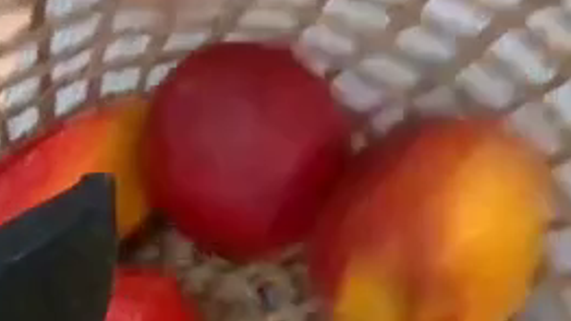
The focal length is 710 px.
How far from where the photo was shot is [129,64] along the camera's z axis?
304 millimetres

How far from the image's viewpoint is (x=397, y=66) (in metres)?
0.27

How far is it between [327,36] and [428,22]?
0.149 feet

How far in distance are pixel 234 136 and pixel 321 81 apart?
4.2cm

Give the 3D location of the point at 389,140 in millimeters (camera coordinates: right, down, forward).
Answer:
(36, -7, 247)

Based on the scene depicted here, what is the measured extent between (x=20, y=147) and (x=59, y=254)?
243mm

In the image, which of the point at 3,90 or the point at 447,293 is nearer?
the point at 447,293

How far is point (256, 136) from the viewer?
9.78 inches

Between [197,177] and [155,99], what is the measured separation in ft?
0.12

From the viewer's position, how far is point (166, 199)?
270 mm

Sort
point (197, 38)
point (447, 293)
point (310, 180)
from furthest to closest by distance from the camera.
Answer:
point (197, 38) > point (310, 180) > point (447, 293)

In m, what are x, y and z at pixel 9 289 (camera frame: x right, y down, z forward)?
(-0.029, 0.013, 0.077)

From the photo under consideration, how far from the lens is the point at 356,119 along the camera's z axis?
297mm

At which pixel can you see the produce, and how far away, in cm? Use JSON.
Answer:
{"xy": [245, 147], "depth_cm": 24.8}

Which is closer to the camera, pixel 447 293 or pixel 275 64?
pixel 447 293

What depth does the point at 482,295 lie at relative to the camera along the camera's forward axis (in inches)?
8.48

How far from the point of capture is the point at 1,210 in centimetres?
27.8

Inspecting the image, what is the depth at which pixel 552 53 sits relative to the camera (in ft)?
0.72
